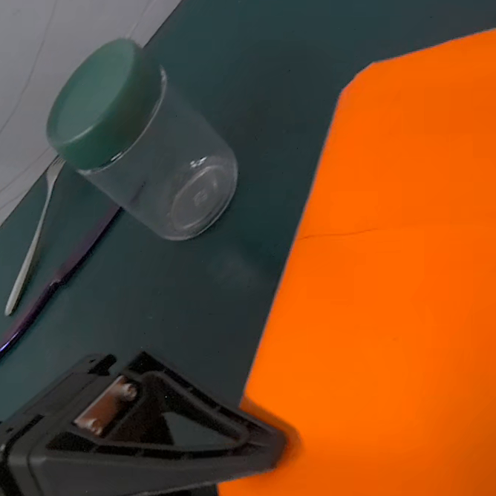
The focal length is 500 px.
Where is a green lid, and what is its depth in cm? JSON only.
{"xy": [102, 105], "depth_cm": 29.8}
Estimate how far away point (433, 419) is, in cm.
15.6
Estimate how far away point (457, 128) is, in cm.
20.1
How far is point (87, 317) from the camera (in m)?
0.417
